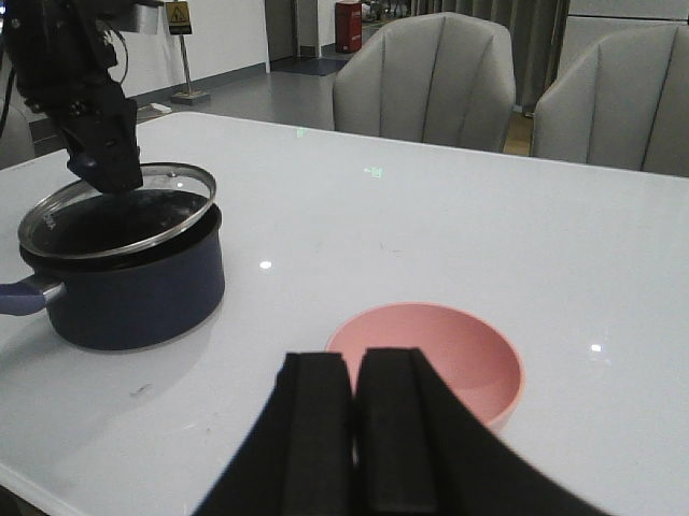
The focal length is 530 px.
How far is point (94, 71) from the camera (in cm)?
39.0
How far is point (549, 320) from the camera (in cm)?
49.9
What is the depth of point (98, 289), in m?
0.420
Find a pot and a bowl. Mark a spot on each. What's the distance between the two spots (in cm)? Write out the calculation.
Pot: pixel (130, 290), depth: about 42.7 cm
Bowl: pixel (472, 357), depth: about 40.2 cm
Difference in the image plane: about 27.2 cm
Depth difference = 42.7 - 40.2 = 2.5 cm
Distance = sqrt(difference in the image plane^2 + depth difference^2) = sqrt(27.2^2 + 2.5^2) = 27.3 cm
